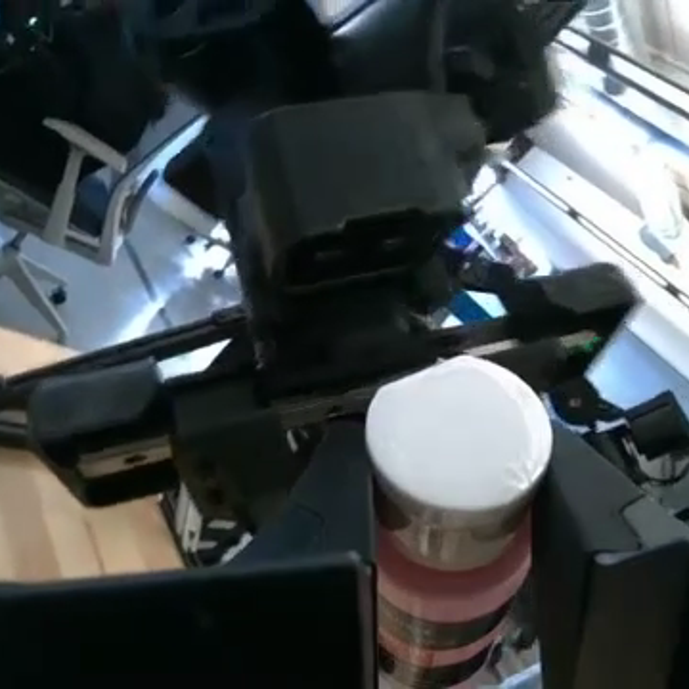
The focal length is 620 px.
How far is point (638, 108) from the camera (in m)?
3.87
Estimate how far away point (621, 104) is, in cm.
400.1
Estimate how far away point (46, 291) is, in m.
2.44
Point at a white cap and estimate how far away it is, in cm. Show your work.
Position in the image: (458, 420)
Endpoints: (368, 410), (549, 460)
Apparent span = sqrt((549 - 368)^2 + (460 - 410)^2) = 188 px
Actual span ≈ 2.7 cm
Depth = focal length * actual span / apparent span = 620 * 2.7 / 188 = 8.9 cm
